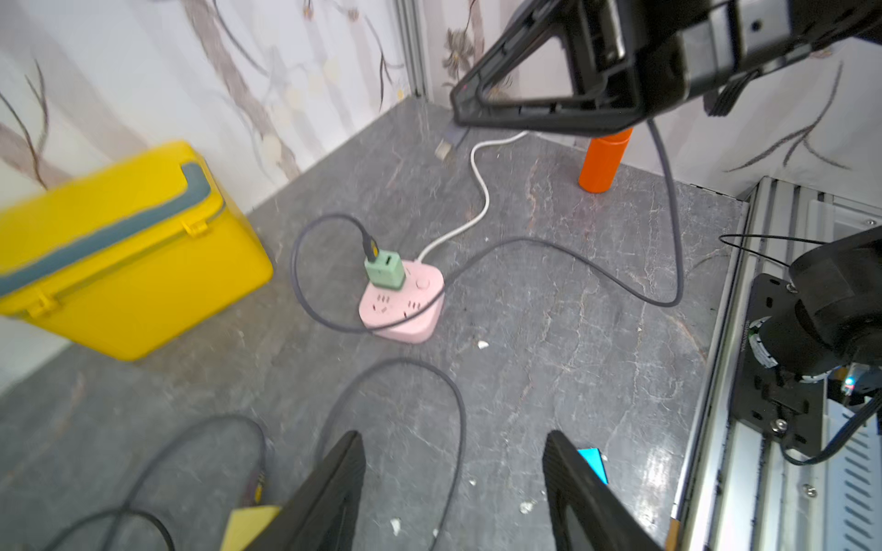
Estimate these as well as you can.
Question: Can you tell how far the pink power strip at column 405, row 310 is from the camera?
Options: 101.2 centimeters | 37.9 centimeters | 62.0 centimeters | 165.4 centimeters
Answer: 37.9 centimeters

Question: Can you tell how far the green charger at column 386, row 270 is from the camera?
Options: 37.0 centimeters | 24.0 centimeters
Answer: 37.0 centimeters

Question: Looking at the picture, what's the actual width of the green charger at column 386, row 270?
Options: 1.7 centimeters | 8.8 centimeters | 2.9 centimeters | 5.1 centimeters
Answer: 5.1 centimeters

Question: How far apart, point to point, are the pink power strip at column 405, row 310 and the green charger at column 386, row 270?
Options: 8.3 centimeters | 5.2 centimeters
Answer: 5.2 centimeters

